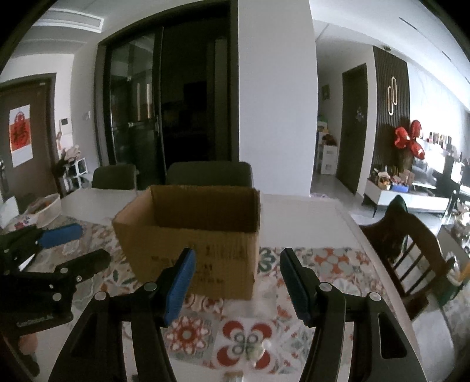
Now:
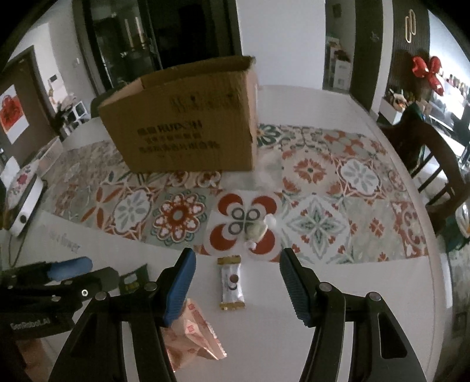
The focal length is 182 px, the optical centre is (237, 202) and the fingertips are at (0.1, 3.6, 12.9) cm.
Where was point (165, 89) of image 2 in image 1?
[184, 237]
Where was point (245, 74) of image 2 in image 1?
[256, 235]
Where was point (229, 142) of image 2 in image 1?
[234, 281]
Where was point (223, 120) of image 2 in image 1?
[231, 266]
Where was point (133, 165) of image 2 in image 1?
[140, 276]
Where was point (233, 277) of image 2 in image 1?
out of view
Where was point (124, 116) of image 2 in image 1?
[138, 239]
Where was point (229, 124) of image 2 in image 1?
[237, 270]
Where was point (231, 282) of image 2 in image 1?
out of view
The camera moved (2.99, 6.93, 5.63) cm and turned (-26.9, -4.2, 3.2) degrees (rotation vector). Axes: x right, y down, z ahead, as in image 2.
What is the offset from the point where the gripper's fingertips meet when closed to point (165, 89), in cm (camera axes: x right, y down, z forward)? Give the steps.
In image 1: (184, 237)
Lens distortion: too large to triangulate
Depth ≈ 16.8 cm
Right of the camera ≈ -8.3 cm
Down from the camera ≈ -13.0 cm
Offset = (right, down, depth) - fingertips = (-8.3, -13.0, 16.8) - (0.1, 3.6, 12.9) = (-8.4, -16.6, 3.9) cm
Is that point where the fingertips would close? no
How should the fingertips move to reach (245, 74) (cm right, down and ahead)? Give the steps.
In image 1: (256, 235)
Lens distortion: too large to triangulate
Depth ≈ 15.4 cm
Right of the camera ≈ 0.8 cm
Down from the camera ≈ -13.3 cm
Offset = (right, down, depth) - fingertips = (0.8, -13.3, 15.4) - (0.1, 3.6, 12.9) = (0.7, -16.9, 2.5) cm
Is that point where the fingertips would close? no
